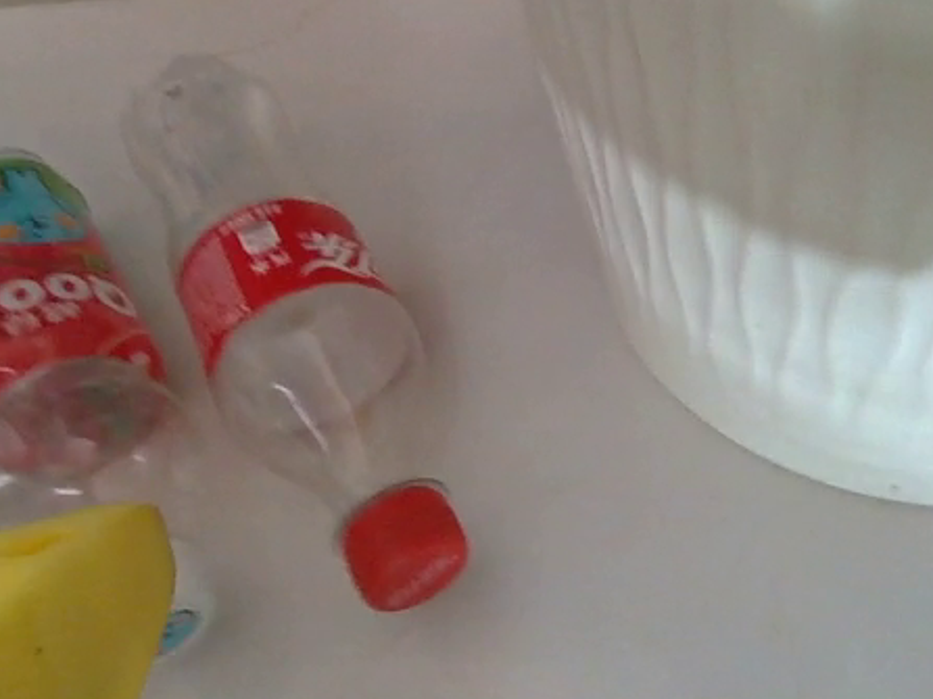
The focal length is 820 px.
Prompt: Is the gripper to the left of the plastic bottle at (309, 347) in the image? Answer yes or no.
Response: no

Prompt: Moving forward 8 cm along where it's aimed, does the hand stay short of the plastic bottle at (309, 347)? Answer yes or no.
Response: yes

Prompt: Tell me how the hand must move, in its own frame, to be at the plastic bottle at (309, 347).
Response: 7.6 cm to the left; 5.8 cm down; 13.0 cm forward

